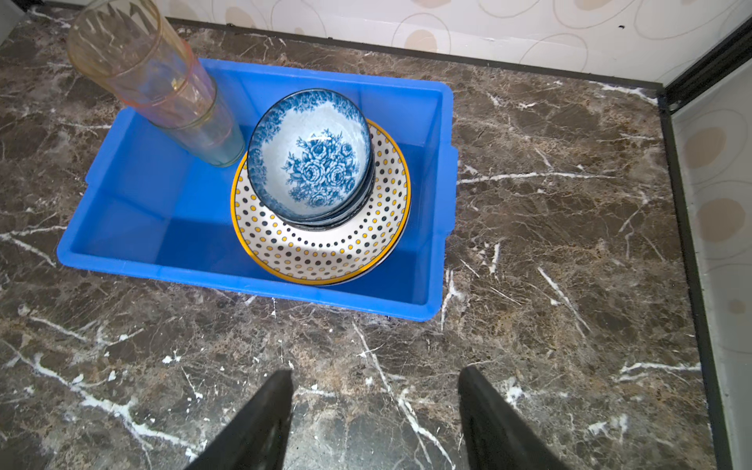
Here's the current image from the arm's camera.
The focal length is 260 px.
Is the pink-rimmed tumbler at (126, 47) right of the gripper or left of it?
I'd say left.
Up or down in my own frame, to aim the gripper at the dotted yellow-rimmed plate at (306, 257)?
Shift down.
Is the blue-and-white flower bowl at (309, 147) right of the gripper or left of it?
I'd say left.
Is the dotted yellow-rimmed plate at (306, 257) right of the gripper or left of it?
I'd say left.
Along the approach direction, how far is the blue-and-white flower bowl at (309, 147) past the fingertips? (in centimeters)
The blue-and-white flower bowl at (309, 147): 23.2 cm.
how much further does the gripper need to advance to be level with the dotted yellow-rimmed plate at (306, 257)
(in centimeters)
Approximately 19.8 cm.
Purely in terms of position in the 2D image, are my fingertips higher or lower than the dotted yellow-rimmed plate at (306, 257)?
The fingertips are lower in the 2D image.
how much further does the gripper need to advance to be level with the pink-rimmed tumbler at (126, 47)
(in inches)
Still 8.2 in.
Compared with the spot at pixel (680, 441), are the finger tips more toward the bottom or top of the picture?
The finger tips are nearer the top of the picture than the spot at pixel (680, 441).
